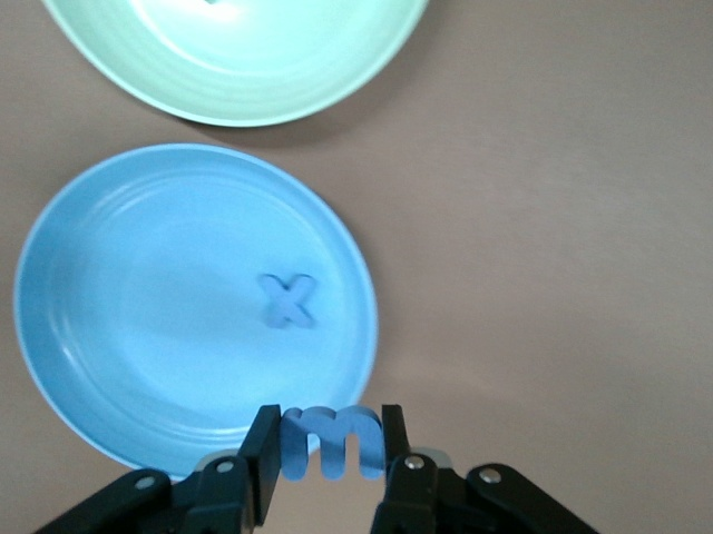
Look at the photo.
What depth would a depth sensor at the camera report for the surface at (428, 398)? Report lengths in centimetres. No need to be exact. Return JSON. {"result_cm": 29}
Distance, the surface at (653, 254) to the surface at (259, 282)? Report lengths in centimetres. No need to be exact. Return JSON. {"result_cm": 25}
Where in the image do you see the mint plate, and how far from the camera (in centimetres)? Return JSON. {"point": [245, 67], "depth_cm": 24}
